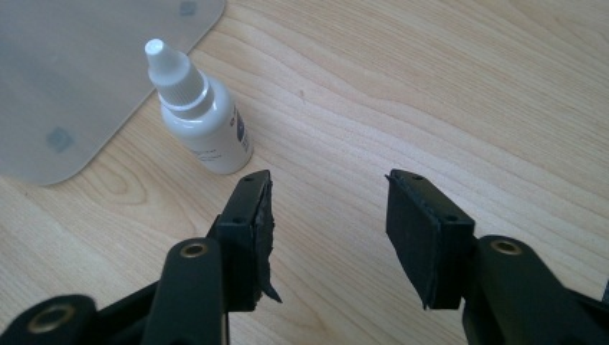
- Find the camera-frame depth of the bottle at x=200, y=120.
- 0.127 m
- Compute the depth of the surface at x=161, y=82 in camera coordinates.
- 0.109 m
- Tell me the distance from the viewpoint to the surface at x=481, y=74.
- 0.189 m
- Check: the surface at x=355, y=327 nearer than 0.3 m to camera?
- yes
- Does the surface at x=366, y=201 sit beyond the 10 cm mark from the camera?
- yes
